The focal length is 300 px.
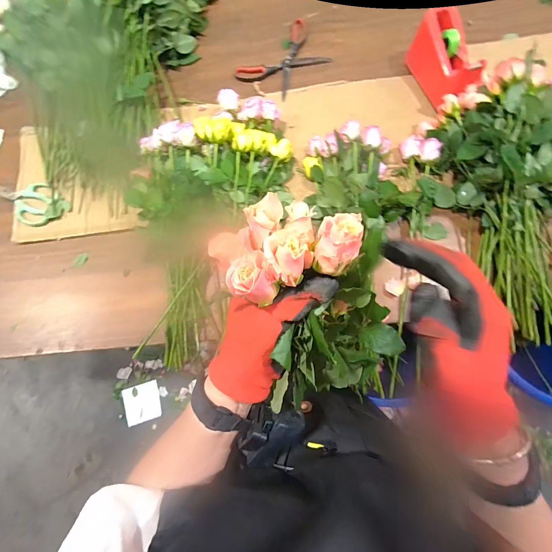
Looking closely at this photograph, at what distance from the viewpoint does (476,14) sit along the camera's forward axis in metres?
0.809

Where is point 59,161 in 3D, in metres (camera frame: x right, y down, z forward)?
(-0.534, -0.282, 0.742)

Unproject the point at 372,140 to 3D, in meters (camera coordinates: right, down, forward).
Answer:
(0.202, -0.286, 0.634)

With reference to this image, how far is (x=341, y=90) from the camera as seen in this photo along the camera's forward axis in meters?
0.773

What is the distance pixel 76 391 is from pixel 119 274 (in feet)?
3.272

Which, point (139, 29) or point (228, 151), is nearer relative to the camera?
point (228, 151)

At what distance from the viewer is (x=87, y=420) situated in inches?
53.65

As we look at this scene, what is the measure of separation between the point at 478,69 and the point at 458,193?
0.259 m

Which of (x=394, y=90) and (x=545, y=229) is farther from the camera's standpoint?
(x=394, y=90)

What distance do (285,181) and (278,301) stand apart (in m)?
0.509

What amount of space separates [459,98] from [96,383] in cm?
163.9

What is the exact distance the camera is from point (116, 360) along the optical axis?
1325 millimetres

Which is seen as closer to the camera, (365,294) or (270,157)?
(365,294)

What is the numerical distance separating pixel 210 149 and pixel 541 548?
2.354 ft

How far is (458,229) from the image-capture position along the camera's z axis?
0.676m

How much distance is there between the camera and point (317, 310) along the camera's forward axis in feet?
0.872

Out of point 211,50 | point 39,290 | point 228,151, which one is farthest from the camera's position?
point 211,50

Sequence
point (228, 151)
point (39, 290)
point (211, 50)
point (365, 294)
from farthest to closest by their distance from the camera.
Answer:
point (211, 50) > point (39, 290) > point (228, 151) > point (365, 294)

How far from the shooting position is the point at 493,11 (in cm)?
79.8

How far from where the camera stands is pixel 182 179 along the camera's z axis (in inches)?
24.77

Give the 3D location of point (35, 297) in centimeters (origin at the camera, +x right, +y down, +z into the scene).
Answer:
(-55.9, 5.0, 69.9)

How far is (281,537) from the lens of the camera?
0.221 m

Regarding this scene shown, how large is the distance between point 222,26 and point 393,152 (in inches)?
24.66
